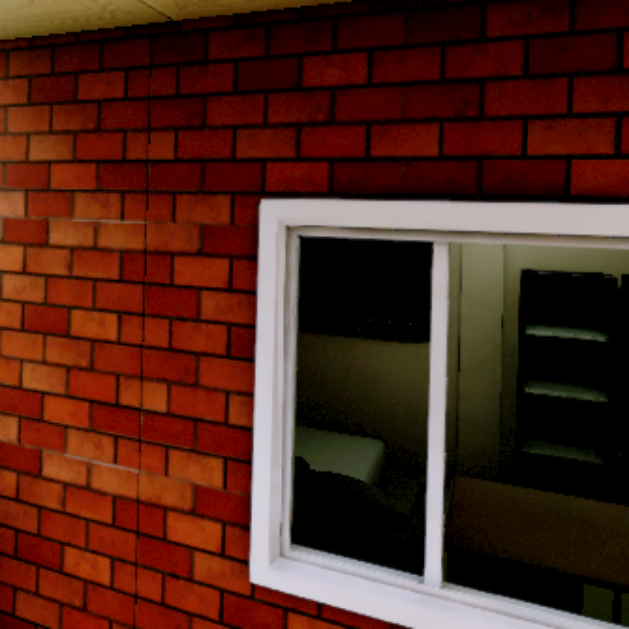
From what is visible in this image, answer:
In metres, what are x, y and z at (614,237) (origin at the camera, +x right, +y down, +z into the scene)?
(0.89, -0.25, 1.90)

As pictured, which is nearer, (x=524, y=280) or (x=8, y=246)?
(x=8, y=246)

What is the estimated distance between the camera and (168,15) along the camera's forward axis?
2104mm

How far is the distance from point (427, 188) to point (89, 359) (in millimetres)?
1532

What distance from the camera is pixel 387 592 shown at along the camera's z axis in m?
2.26

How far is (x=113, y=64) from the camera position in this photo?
7.44 feet

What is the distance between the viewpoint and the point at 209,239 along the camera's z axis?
7.43ft

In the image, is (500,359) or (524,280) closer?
(524,280)

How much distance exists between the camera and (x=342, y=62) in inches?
79.5

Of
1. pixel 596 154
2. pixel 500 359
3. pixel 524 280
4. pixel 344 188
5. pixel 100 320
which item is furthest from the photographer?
pixel 500 359

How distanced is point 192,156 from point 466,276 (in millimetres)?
3083

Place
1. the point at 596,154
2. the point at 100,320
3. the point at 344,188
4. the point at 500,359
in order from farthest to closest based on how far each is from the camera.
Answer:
the point at 500,359 → the point at 100,320 → the point at 344,188 → the point at 596,154

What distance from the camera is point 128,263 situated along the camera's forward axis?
238cm

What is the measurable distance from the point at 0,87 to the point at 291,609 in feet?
7.99

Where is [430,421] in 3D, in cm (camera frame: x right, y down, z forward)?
(37, 33, 215)

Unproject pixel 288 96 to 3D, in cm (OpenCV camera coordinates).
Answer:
(-10, -80, 209)

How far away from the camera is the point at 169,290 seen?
2.34m

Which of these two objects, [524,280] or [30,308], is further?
[524,280]

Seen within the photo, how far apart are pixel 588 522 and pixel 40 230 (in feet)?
8.61

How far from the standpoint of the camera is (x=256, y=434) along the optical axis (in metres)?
2.30

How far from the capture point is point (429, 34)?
1930 mm

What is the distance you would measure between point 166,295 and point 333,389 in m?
3.11

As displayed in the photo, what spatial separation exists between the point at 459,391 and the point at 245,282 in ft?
10.3
